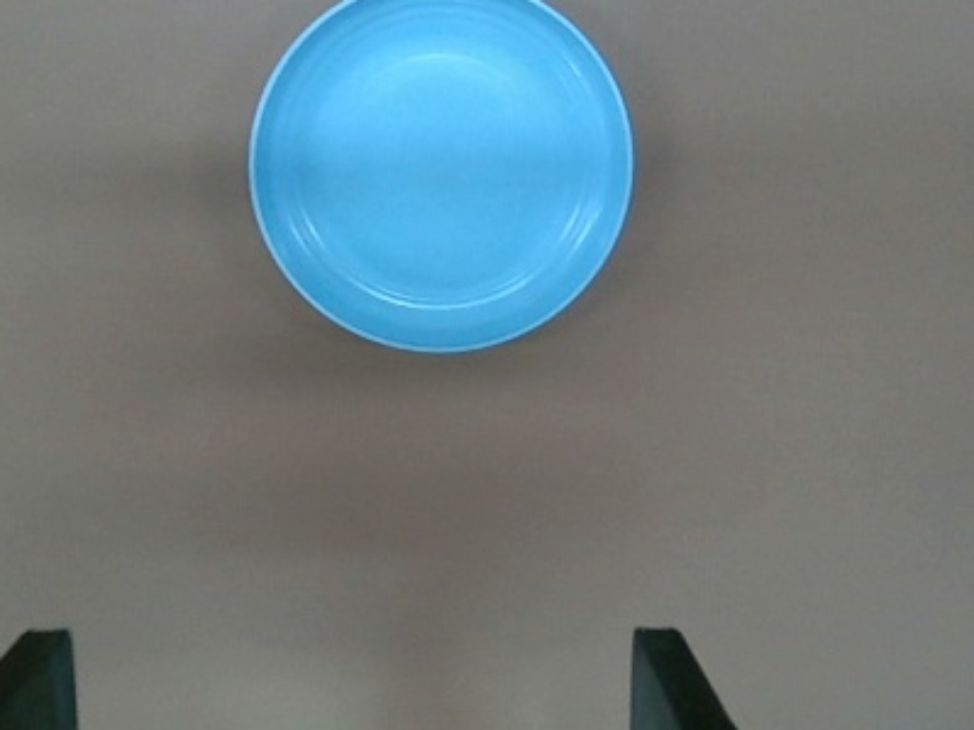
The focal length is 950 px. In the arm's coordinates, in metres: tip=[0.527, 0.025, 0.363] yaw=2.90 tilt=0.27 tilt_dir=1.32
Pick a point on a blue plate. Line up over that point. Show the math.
Blue plate: pixel (438, 162)
Spot straight below the gripper: (394, 166)
Offset right in the picture ≈ 0.023 m
Offset up in the picture ≈ 0.002 m
Picture right, in the arm's axes = (cos(yaw), sin(yaw)) = (cos(2.90), sin(2.90)) = (-0.971, 0.239)
Picture up, in the arm's axes = (-sin(yaw), cos(yaw)) = (-0.239, -0.971)
Move = offset right * picture right + offset up * picture up = 0.023 * (-0.971, 0.239) + 0.002 * (-0.239, -0.971) = (-0.023, 0.004) m
New position = tip + move = (0.527, 0.025) + (-0.023, 0.004) = (0.504, 0.029) m
Length of the move = sqrt((-0.023)^2 + 0.004^2) = 0.023 m
Lined up to begin with (within 0.02 m)? 0.023 >= 0.02, so no
